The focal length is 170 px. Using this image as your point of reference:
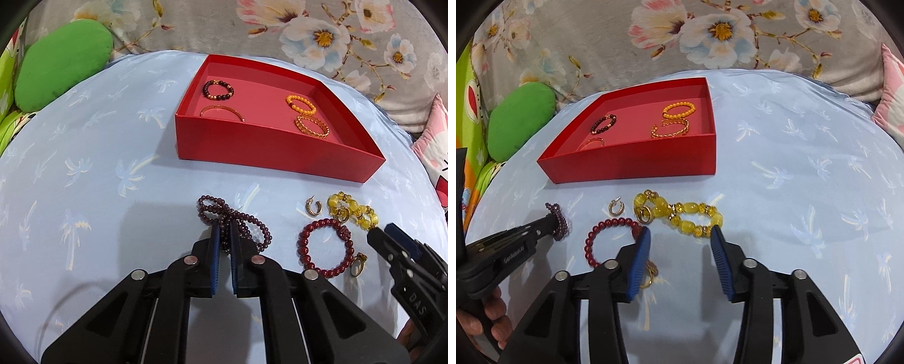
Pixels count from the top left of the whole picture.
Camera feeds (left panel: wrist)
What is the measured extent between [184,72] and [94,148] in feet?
0.735

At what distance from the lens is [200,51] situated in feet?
1.342

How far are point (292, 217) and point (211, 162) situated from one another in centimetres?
8.9

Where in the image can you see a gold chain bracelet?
[312,126]

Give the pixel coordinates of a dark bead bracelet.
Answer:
(217, 89)

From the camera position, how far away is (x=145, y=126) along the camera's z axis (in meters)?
0.182

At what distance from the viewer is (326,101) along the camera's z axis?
26.6 cm

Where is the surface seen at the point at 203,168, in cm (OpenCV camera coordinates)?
(-1.9, -1.3, 15.8)

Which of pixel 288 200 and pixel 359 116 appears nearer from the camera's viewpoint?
pixel 288 200

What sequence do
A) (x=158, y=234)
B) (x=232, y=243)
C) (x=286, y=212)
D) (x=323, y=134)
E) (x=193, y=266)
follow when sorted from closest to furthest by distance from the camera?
(x=193, y=266) < (x=232, y=243) < (x=158, y=234) < (x=286, y=212) < (x=323, y=134)

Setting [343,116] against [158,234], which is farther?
[343,116]

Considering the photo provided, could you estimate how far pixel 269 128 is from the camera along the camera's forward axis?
0.406ft

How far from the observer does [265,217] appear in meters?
0.139

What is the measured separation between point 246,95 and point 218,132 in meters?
0.171

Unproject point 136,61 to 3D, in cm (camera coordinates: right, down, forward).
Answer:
(-21.1, -28.7, 29.9)

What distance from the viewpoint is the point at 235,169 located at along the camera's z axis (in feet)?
0.528

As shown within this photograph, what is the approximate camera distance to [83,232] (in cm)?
10.4

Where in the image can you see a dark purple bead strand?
(247, 218)

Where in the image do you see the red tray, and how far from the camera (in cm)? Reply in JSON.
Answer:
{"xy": [269, 151], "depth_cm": 14.5}

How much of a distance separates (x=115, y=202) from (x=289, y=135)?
156 mm

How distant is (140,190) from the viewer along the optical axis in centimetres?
13.6

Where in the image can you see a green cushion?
(61, 58)

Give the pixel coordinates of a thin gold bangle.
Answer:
[222, 110]
